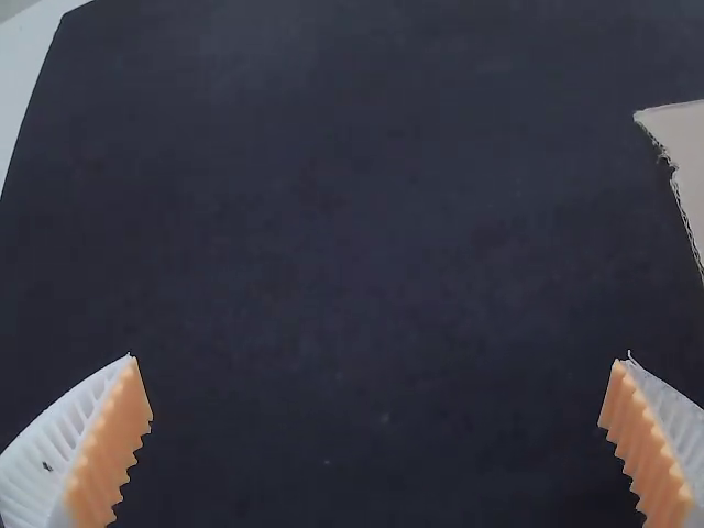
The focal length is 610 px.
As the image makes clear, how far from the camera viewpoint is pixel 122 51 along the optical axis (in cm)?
53.4

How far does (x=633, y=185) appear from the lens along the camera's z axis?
352 millimetres

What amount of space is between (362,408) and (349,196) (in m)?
0.139

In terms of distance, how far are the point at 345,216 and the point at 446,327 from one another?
0.098 metres

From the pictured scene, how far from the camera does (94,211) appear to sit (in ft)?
1.334

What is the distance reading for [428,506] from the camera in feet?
0.874

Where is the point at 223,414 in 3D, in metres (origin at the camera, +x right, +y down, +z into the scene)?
(-0.082, 0.074, 0.306)

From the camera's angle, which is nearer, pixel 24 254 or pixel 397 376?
pixel 397 376

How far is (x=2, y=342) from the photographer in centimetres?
35.3

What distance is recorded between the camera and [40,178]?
1.455 feet

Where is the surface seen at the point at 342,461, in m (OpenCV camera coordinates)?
(-0.018, 0.091, 0.284)

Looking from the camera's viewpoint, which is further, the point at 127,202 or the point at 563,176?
the point at 127,202

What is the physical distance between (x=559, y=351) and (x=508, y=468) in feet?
0.222

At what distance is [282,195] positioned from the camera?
0.384 m

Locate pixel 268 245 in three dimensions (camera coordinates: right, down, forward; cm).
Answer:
(-6.7, -1.8, 36.3)

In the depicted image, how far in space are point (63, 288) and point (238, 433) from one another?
0.588ft

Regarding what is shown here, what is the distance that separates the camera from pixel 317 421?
11.72 inches

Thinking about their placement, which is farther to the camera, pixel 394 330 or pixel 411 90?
pixel 411 90

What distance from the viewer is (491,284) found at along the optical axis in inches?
12.91

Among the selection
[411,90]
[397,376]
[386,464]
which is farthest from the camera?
[411,90]

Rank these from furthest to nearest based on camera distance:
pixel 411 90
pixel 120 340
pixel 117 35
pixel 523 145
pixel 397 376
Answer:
pixel 117 35, pixel 411 90, pixel 523 145, pixel 120 340, pixel 397 376

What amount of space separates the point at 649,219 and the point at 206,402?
10.98 inches

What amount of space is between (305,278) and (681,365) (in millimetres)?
217
